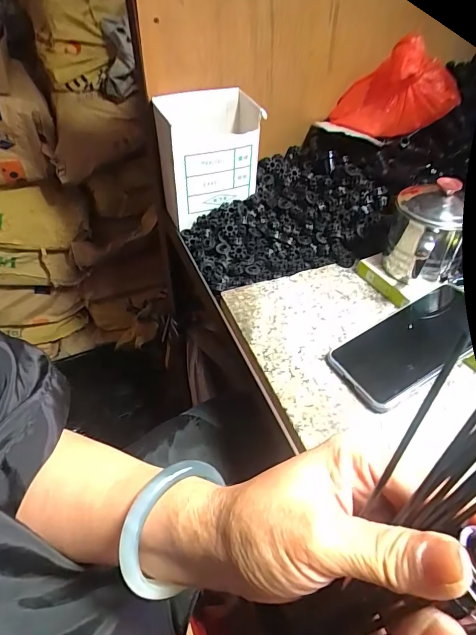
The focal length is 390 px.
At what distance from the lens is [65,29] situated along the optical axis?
768mm

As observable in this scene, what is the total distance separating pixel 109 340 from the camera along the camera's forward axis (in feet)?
4.373

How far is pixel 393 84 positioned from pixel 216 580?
0.554 metres

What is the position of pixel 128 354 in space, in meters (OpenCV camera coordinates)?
(-0.342, 0.116, 1.233)

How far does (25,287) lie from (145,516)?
108.7 centimetres

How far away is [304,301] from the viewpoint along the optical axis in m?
0.436

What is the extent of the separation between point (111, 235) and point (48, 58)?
0.400m

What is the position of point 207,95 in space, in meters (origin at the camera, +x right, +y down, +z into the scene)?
(-0.039, -0.286, 0.508)

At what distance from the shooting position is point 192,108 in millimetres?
514

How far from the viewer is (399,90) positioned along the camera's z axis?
1.620 ft

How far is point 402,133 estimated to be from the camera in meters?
0.566

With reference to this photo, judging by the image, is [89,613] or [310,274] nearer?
[89,613]

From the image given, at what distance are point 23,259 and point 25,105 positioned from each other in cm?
38.7

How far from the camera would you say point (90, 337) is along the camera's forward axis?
1.328 metres

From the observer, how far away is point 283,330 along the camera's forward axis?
40.3 cm

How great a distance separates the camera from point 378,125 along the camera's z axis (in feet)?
1.797

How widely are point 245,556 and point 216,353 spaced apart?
672mm

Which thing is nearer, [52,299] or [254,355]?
[254,355]

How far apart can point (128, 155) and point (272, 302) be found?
0.711 meters

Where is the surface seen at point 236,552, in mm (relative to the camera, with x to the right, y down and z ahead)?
(-1, 97, 162)

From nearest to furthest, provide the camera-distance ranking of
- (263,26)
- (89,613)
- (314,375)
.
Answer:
(89,613) → (314,375) → (263,26)

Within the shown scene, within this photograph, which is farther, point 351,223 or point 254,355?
point 351,223

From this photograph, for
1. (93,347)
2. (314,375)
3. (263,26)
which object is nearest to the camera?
(314,375)
